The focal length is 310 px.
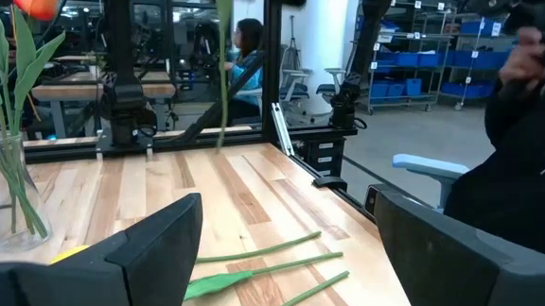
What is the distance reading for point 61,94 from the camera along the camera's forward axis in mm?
1930

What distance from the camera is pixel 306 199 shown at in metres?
0.55

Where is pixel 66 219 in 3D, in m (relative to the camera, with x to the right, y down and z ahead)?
(-0.319, 0.103, 0.462)

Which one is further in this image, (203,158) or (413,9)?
(413,9)

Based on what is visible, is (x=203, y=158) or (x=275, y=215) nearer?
(x=275, y=215)

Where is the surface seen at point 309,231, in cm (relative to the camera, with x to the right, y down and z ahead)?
(5.5, 11.7, 45.3)

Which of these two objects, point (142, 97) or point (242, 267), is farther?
point (142, 97)

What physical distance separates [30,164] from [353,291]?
712 millimetres

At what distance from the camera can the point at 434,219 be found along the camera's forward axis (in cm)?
8.1

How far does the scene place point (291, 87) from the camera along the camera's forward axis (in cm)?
383.5

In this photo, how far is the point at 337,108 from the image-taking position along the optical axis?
0.93 meters

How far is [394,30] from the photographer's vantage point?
434.3cm

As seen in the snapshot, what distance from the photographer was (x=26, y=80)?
34.2 centimetres

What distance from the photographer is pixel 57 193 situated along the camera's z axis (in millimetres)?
540

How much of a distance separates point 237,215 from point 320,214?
0.443ft

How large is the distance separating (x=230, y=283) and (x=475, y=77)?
5.36 meters

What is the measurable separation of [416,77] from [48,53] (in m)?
5.11
